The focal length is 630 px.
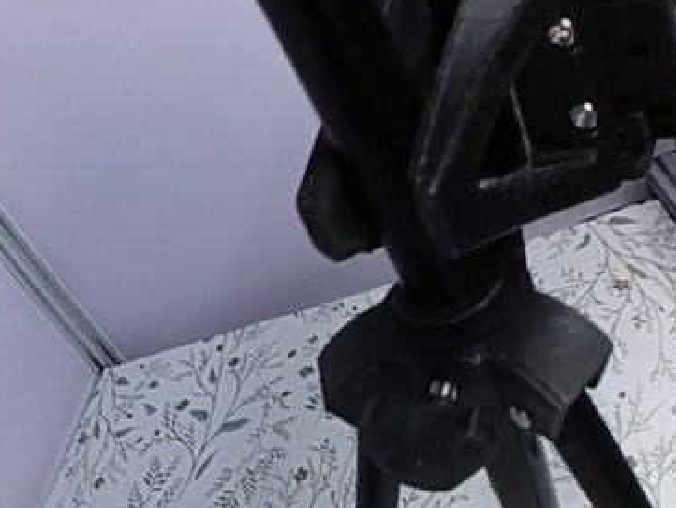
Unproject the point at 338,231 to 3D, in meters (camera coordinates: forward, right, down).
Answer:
(0.124, 0.000, -0.004)

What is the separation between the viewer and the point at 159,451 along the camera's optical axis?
2.004 ft

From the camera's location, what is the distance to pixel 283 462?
0.532 m

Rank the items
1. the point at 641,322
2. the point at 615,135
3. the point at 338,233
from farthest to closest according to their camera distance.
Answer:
the point at 641,322 > the point at 615,135 > the point at 338,233

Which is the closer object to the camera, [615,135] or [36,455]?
[615,135]

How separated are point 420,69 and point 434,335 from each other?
6.9cm

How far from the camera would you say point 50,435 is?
696 mm

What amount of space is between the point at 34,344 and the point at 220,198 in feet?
1.012

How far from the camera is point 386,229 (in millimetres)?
125

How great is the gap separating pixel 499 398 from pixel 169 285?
0.678 metres

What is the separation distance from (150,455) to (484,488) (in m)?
0.355

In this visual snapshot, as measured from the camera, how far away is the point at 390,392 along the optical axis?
0.437 feet

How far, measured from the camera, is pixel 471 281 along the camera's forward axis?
0.422 ft

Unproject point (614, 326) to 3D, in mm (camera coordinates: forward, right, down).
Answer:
(494, 233, 58)

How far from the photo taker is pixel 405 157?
0.114 meters

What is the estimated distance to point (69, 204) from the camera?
0.698 m

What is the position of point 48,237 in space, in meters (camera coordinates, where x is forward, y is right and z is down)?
(0.727, -0.359, -0.023)

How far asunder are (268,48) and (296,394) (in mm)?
337

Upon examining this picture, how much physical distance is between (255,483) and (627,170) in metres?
0.459

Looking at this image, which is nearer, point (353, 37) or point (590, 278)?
point (353, 37)

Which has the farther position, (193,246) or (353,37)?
(193,246)

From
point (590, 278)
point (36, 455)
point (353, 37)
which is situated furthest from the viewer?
point (36, 455)

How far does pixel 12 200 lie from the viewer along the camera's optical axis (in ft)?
2.290
